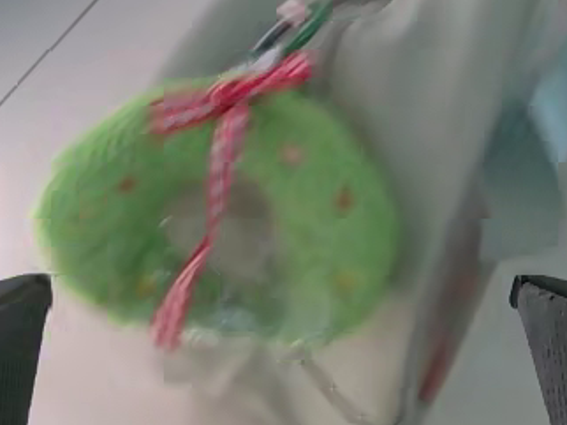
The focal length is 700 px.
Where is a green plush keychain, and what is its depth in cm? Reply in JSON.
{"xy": [245, 127], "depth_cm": 14.1}
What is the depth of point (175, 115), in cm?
14.4
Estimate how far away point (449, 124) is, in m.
0.144
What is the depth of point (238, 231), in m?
0.151
